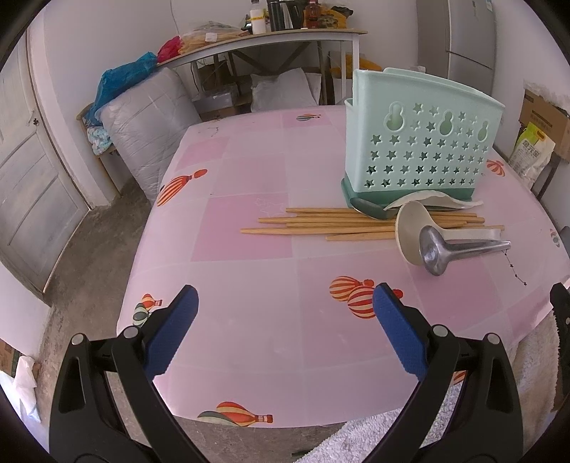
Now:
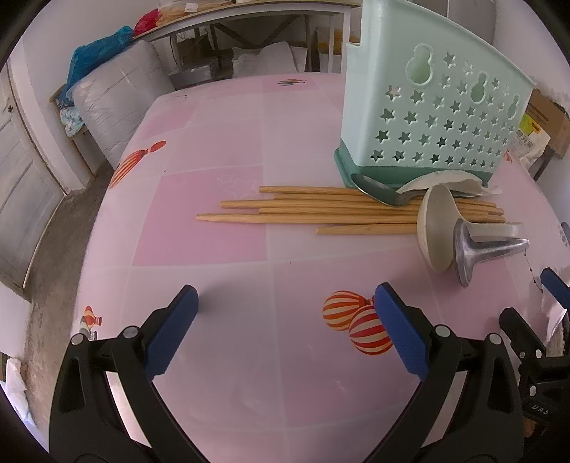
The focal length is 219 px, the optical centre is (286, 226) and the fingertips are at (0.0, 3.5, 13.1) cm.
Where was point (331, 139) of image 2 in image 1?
[339, 169]
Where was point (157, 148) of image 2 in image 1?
[200, 175]
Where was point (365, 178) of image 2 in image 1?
[361, 200]
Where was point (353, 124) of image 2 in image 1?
[351, 162]
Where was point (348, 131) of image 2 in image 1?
[349, 166]
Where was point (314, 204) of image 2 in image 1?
[325, 220]
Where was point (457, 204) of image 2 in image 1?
[434, 216]
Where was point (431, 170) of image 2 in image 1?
[413, 191]
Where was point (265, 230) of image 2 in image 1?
[291, 239]
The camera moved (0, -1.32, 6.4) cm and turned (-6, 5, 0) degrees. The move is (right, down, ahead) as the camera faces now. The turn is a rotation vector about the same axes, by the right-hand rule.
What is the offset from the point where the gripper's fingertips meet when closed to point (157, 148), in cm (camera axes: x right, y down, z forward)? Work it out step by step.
Match in image 1: (200, 175)
Lens distortion: too large to triangulate
Depth ≈ 22.0 cm
Right of the camera ≈ -15.5 cm
Down from the camera ≈ -9.5 cm
From the fingertips = (right, down, depth) − fingertips = (-15.5, -9.5, 22.0) − (0.0, 3.5, 13.1) = (-15.5, -13.0, 8.9) cm
Between the fingers? no
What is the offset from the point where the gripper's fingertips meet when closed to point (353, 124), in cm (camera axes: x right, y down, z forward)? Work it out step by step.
Match in image 1: (351, 162)
Lens distortion: too large to triangulate
Depth ≈ 13.6 cm
Right of the camera ≈ 4.7 cm
Down from the camera ≈ -7.1 cm
From the fingertips = (right, down, depth) − fingertips = (4.7, -7.1, 13.6) − (0.0, 3.5, 13.1) = (4.7, -10.6, 0.5) cm
Between the fingers? no
